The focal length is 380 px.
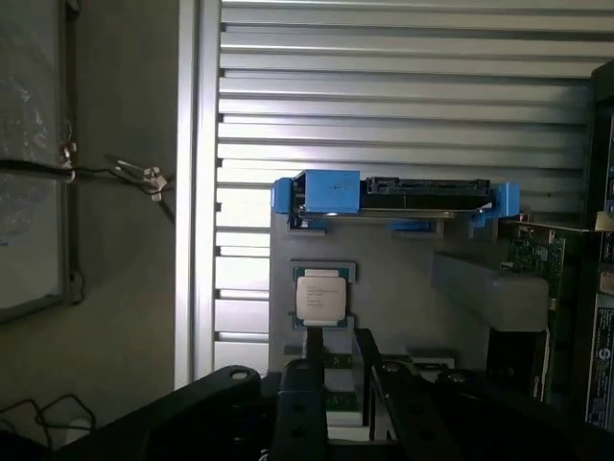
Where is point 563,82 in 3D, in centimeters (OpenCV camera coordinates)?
(22.8, -13.6, 33.1)

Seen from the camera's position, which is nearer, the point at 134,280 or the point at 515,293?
the point at 515,293

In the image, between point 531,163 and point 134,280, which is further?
point 134,280

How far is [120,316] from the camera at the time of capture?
1.178 m

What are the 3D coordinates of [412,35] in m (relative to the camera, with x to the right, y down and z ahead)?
(0.094, -0.177, 0.332)

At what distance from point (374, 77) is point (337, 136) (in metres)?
0.062

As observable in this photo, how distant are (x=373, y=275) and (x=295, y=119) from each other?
15.5 cm

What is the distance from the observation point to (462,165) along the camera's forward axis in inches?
13.28

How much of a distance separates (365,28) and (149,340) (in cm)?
112.8

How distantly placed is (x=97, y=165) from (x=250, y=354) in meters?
1.039

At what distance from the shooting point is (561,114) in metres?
0.333

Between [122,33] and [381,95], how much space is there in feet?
3.653

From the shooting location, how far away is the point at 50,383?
120.6cm

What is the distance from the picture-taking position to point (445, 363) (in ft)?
1.033

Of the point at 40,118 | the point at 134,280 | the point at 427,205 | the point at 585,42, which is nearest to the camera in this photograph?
the point at 427,205

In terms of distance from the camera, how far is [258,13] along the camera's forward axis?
1.095 feet

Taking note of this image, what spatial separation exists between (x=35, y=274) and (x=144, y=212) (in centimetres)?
33.6

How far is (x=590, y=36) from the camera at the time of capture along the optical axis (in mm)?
329

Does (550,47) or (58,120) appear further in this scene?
(58,120)

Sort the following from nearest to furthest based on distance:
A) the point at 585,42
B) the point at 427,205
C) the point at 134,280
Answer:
the point at 427,205 < the point at 585,42 < the point at 134,280

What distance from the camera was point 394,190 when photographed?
0.185 m

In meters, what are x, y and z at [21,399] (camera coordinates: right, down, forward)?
(-0.926, 0.533, 1.215)

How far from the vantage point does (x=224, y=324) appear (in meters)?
0.348
